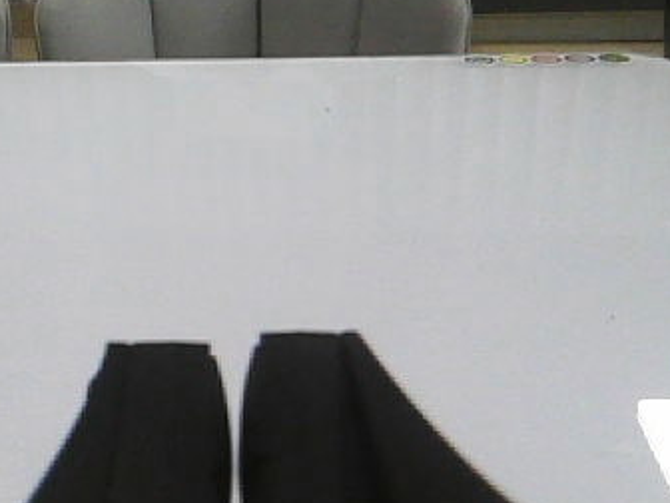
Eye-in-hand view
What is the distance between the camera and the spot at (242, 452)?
Approx. 97 mm.
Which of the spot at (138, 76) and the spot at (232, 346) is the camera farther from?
The spot at (138, 76).
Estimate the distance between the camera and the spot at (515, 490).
Approx. 400 mm.
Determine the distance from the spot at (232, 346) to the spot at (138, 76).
Approx. 421 mm.
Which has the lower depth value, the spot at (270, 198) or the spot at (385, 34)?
The spot at (270, 198).
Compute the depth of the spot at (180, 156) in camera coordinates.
Approx. 677 mm.
